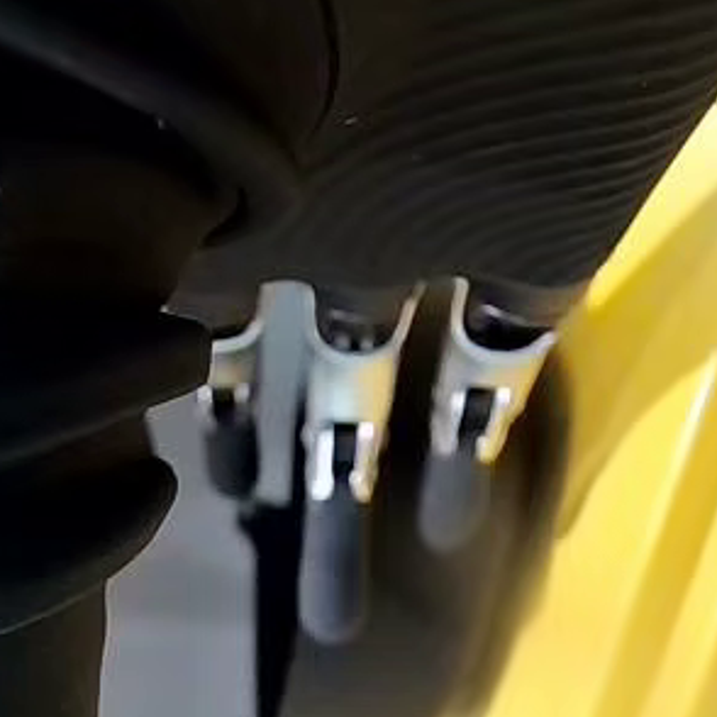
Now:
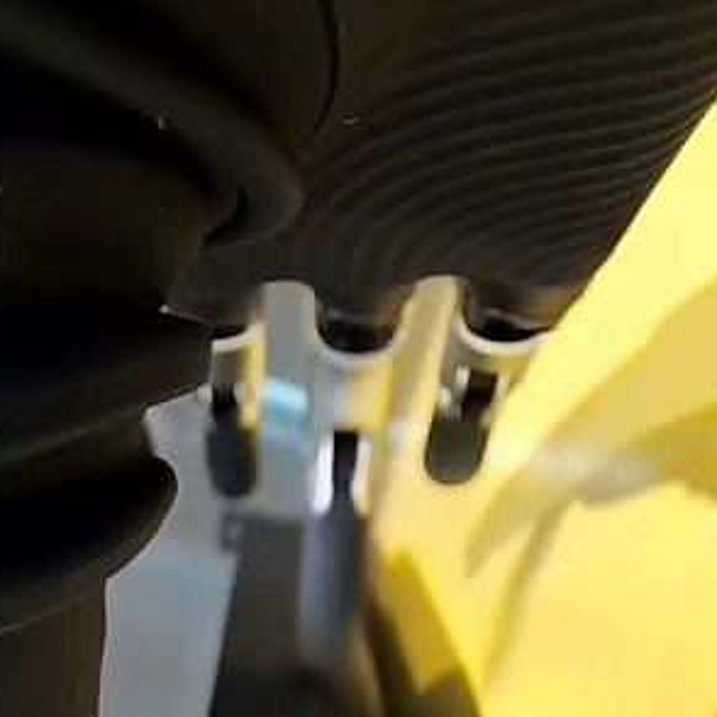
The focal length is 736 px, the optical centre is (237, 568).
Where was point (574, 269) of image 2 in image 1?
on the gripper
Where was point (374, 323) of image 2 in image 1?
on the gripper
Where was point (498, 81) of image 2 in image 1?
on the gripper
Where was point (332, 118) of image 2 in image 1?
on the gripper
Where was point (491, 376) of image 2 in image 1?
on the gripper
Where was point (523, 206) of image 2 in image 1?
on the gripper
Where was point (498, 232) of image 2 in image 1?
on the gripper
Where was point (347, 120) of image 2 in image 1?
on the gripper
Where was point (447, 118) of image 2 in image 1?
on the gripper
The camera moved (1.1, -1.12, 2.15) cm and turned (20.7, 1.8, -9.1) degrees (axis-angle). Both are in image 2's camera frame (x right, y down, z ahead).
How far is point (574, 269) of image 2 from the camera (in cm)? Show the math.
In image 1: it moves with the camera, so can't triangulate
Depth ≈ 9.2 cm
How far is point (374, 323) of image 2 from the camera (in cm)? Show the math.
In image 1: it moves with the camera, so can't triangulate
Depth ≈ 12.8 cm
